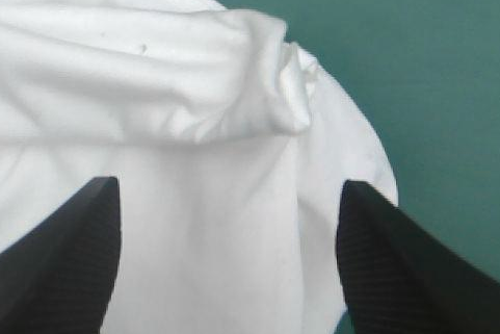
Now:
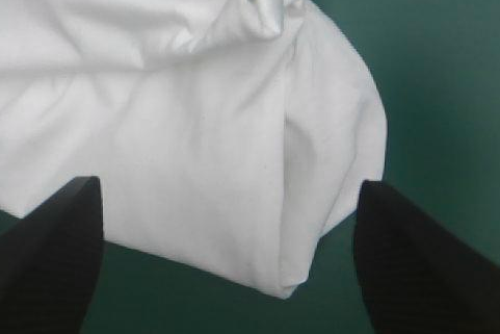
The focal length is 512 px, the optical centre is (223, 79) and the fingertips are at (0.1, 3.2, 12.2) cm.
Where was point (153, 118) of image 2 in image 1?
[136, 201]
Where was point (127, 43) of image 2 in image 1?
[103, 117]
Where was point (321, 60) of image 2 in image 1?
[333, 131]
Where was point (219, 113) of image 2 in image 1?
[225, 202]
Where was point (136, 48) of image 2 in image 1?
[115, 122]
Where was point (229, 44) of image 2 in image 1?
[247, 135]
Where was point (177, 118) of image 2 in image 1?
[169, 203]
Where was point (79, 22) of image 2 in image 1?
[39, 91]
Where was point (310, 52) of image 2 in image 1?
[321, 123]
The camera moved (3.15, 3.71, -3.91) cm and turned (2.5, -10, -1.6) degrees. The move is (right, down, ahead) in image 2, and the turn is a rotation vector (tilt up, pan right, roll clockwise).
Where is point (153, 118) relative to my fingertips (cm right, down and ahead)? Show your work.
In image 1: (136, 201)
Lens distortion: small
With the camera's turn undone = (136, 201) rotated by (-2.5, 10, 1.6) degrees = (222, 222)
Parallax in y = 222 - 118 = 104 px
Pixels from centre = 222 - 79 = 143 px
Depth = (focal length · move down - pixels from centre · move ahead) / parallax = (512 · 3.71 - 143 · (-3.91)) / 104 = (1899.52 - (-559.13)) / 104 = 2458.65 / 104 = 23.6 cm
Right of the camera = (x - centre x) · depth / focal length = (153 - 223) · 23.6 / 512 = -3.2 cm
Down from the camera = (y - centre y) · depth / focal length = (118 - 79) · 23.6 / 512 = 1.8 cm
Offset = (right, down, depth) - fingertips = (-3.2, 1.8, 23.6) - (0.1, 3.2, 12.2) = (-3.3, -1.4, 11.4) cm
Between the fingers? no
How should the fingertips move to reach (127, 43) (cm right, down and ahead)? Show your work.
In image 1: (103, 117)
Lens distortion: small
With the camera's turn undone = (103, 117) rotated by (-2.5, 10, 1.6) degrees = (193, 136)
Parallax in y = 136 - 43 = 93 px
Pixels from centre = 136 - 79 = 57 px
Depth = (focal length · move down - pixels from centre · move ahead) / parallax = (512 · 3.71 - 57 · (-3.91)) / 93 = (1899.52 - (-222.87)) / 93 = 2122.39 / 93 = 22.8 cm
Right of the camera = (x - centre x) · depth / focal length = (127 - 223) · 22.8 / 512 = -4.3 cm
Down from the camera = (y - centre y) · depth / focal length = (43 - 79) · 22.8 / 512 = -1.6 cm
Offset = (right, down, depth) - fingertips = (-4.3, -1.6, 22.8) - (0.1, 3.2, 12.2) = (-4.4, -4.8, 10.6) cm
Between the fingers? no
